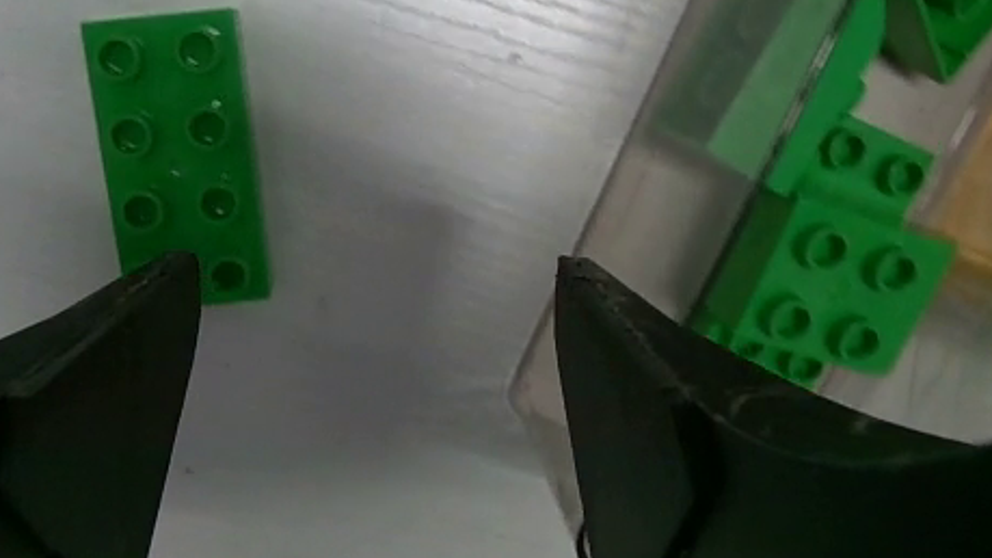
To crop the green lego at (167, 74) out of this picture while leaving the green brick at (820, 280) in, which edge, right or left, should the crop come from? left
In an unmirrored copy of the camera image, which side of the green lego at (167, 74) would the green brick at (820, 280) appear on: right or left? right
